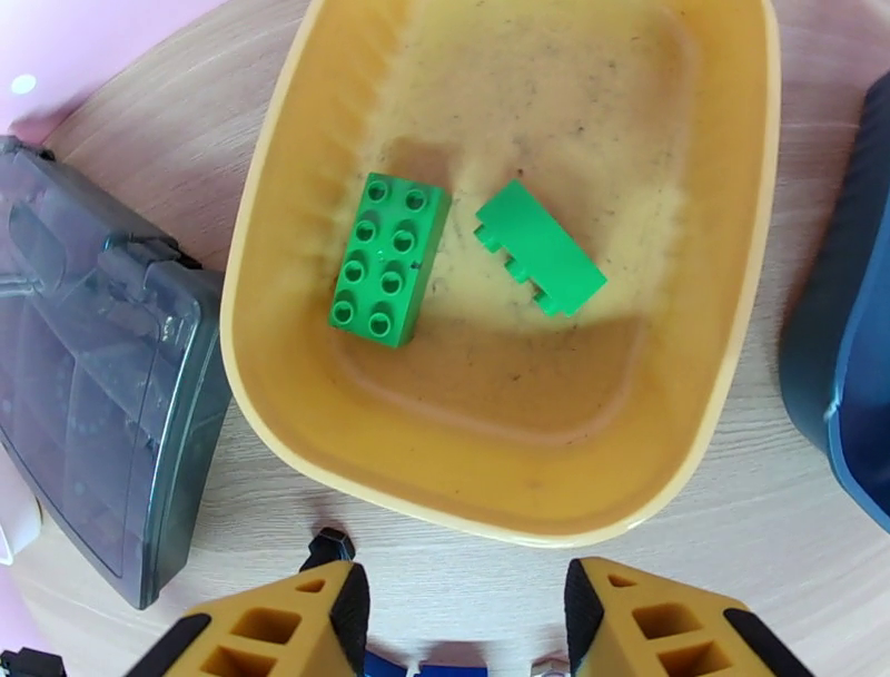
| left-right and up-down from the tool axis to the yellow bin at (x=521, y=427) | Right by 2.4 cm / down by 3.2 cm |
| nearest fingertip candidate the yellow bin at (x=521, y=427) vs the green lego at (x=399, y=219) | The yellow bin |
